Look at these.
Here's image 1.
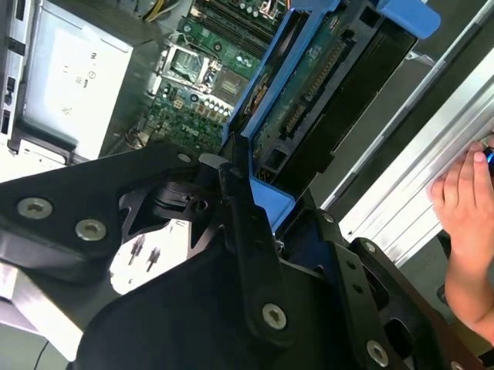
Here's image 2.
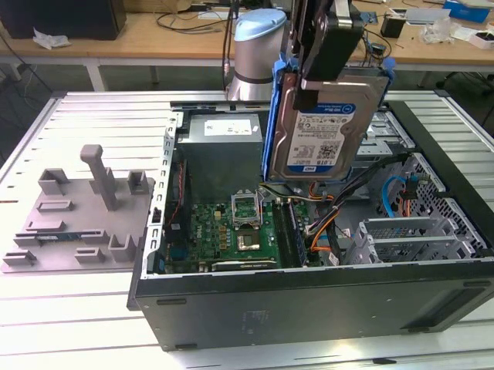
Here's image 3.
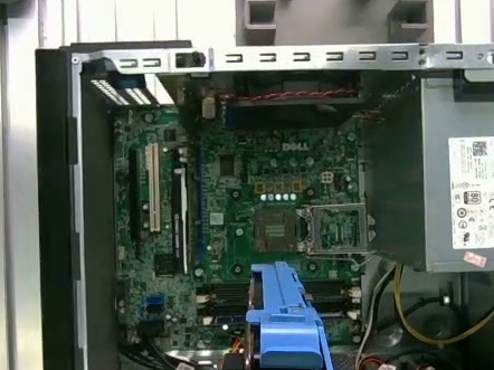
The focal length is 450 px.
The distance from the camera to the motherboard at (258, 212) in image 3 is 44.3 centimetres.
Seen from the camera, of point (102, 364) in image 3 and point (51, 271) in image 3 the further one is point (102, 364) in image 3.
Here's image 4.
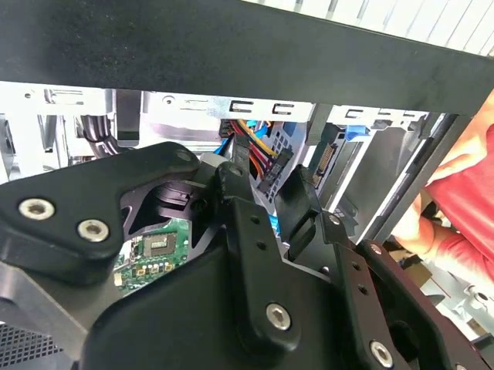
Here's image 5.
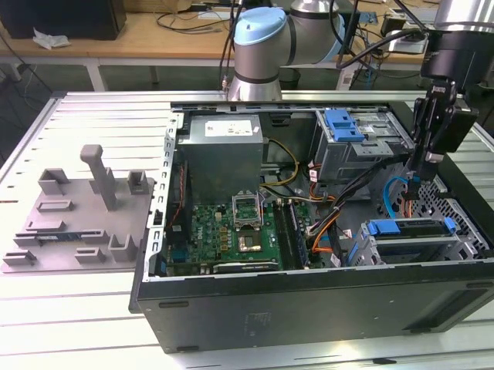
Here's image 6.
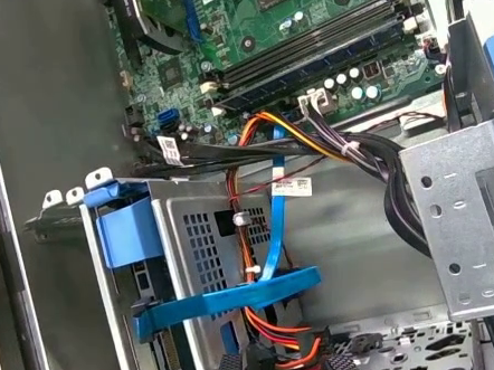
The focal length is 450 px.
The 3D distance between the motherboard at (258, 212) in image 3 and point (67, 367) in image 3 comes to 22.5 centimetres.
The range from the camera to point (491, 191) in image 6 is 14.2 centimetres.
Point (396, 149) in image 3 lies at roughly 35.9 centimetres from the camera.
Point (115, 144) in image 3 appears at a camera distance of 44.7 centimetres.
